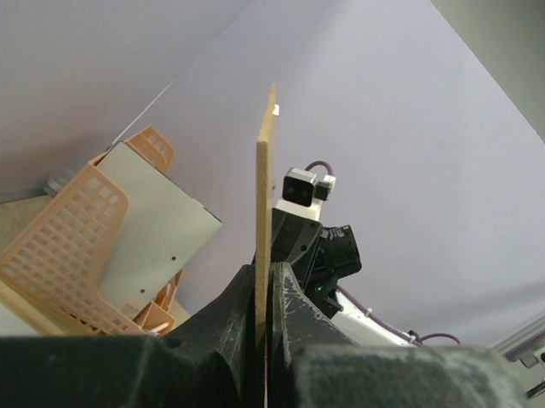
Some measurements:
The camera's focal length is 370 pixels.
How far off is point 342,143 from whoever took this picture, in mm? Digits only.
880
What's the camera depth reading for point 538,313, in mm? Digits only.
872
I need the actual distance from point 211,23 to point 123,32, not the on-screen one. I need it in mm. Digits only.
244
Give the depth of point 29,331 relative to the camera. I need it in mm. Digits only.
607
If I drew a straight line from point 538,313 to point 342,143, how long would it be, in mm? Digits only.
646
